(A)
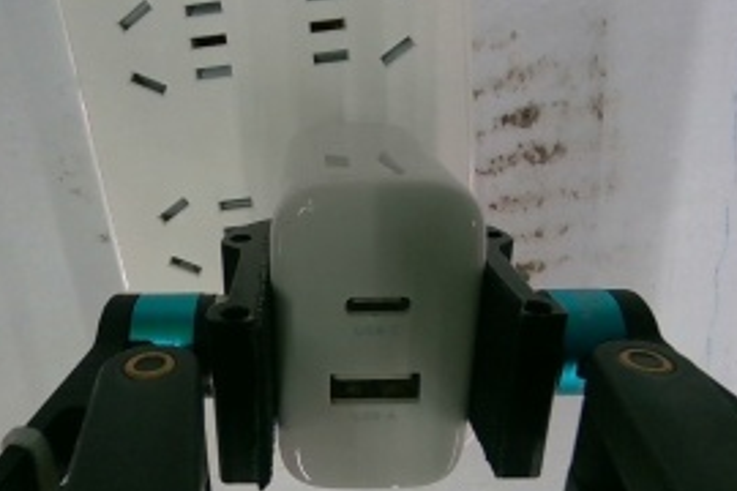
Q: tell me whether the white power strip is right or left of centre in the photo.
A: left
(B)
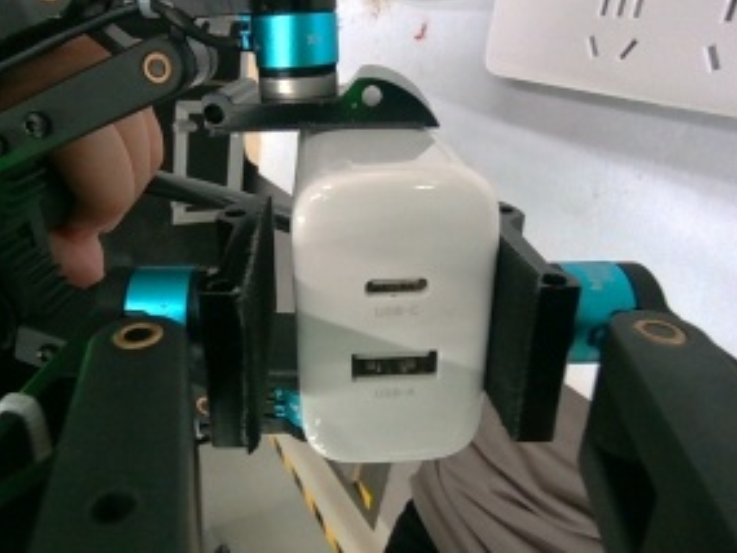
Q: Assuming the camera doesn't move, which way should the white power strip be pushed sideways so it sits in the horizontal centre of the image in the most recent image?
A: left
